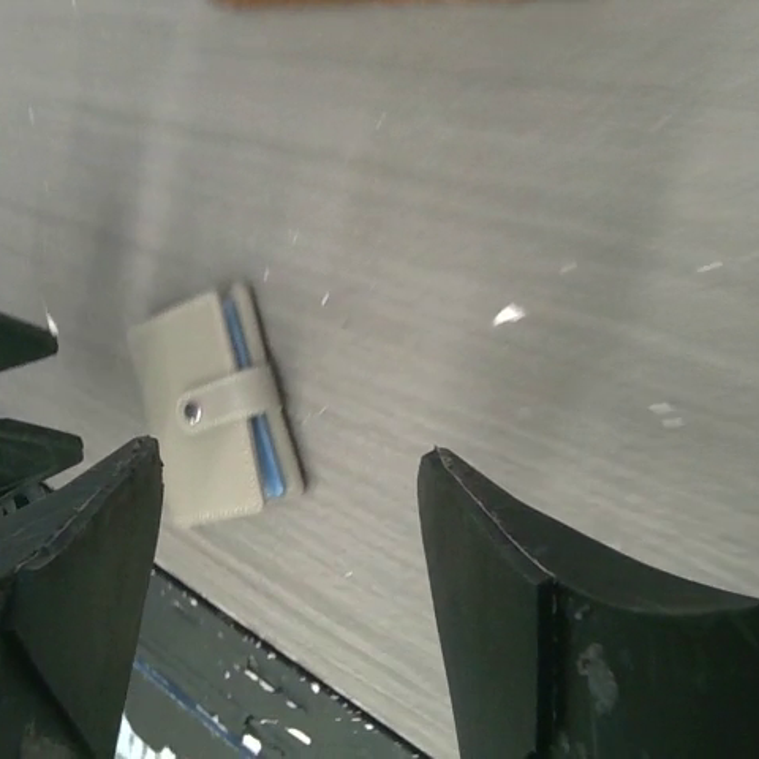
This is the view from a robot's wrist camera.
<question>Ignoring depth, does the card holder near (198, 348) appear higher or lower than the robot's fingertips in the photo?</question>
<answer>higher</answer>
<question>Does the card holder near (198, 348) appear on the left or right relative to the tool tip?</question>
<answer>left</answer>
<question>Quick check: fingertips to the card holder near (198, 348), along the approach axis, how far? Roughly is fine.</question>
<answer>0.14 m</answer>
